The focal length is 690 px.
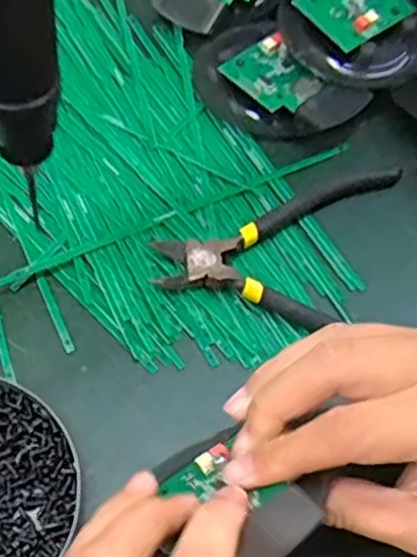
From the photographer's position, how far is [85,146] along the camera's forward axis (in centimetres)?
40.4

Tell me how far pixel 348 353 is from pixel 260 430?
1.75 inches

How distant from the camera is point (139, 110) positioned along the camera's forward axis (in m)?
0.42

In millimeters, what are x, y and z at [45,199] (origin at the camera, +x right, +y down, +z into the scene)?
(-90, -42, 385)

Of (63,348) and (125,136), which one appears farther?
(125,136)

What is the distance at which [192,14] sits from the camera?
17.93 inches

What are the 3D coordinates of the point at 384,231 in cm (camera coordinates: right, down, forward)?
(9.4, -2.4, 39.6)

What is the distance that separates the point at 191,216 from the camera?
1.270 ft

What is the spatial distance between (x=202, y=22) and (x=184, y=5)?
1.6 cm

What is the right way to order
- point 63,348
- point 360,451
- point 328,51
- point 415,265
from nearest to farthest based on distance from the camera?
point 360,451 < point 63,348 < point 415,265 < point 328,51

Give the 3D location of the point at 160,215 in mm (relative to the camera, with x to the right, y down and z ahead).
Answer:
(-26, -32, 384)

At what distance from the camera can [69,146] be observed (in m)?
0.40

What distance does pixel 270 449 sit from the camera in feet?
0.84

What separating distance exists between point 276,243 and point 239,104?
9.3 cm

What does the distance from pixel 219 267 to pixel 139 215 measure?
57 millimetres

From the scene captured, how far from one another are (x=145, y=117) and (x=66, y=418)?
7.43 inches

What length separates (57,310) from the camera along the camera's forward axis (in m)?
0.35

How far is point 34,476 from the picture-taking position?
0.29m

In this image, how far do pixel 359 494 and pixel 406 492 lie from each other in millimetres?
17

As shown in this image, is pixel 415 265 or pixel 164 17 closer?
pixel 415 265

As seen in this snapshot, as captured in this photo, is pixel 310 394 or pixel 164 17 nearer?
pixel 310 394

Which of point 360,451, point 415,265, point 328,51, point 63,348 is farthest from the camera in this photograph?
point 328,51

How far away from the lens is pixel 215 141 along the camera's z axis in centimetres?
41.8
